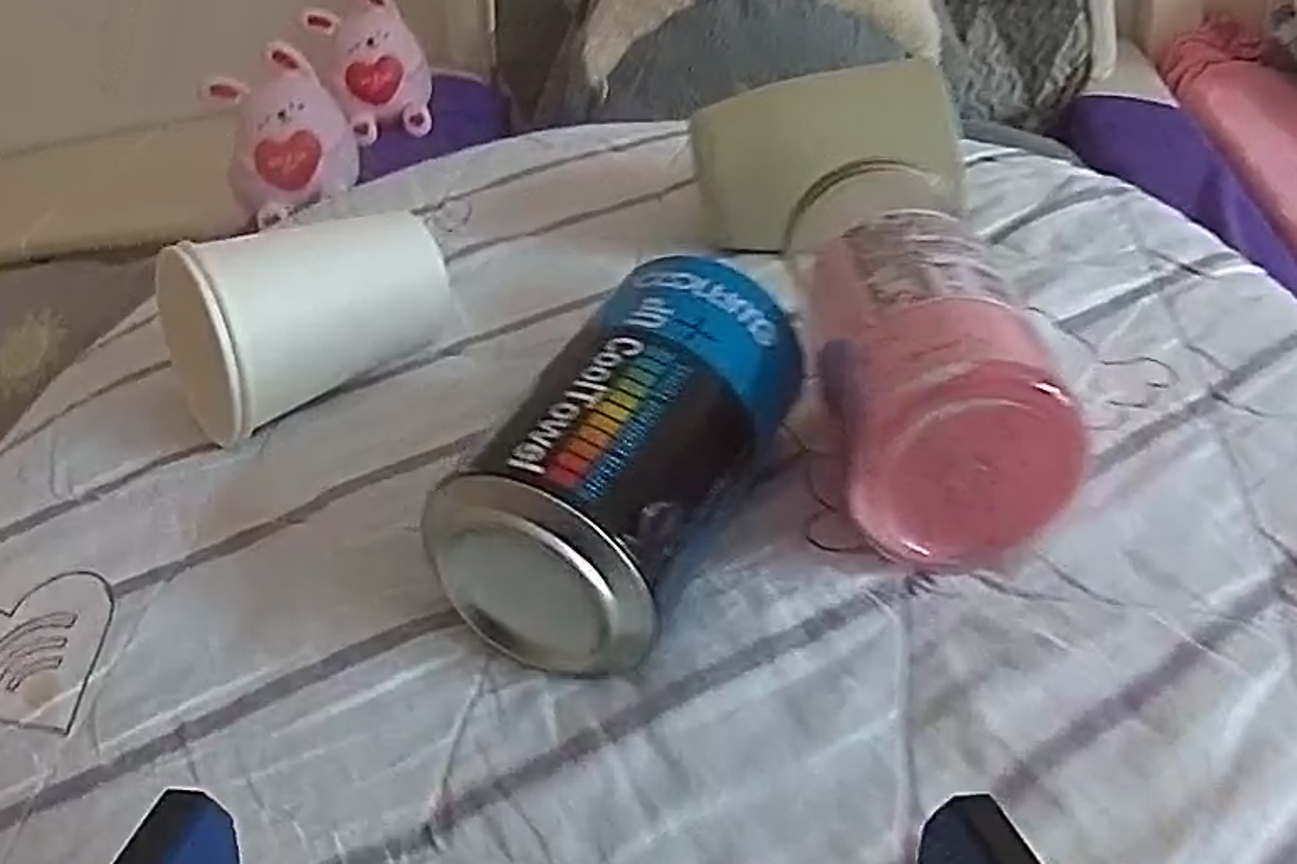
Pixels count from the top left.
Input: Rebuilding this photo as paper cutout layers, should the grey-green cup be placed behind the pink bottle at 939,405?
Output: Yes.
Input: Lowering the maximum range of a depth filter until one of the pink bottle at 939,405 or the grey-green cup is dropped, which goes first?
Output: The grey-green cup.
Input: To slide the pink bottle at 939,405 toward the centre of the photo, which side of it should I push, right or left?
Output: Right.
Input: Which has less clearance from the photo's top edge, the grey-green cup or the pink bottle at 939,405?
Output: The grey-green cup.
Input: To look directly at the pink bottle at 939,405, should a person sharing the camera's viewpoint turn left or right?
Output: Right.
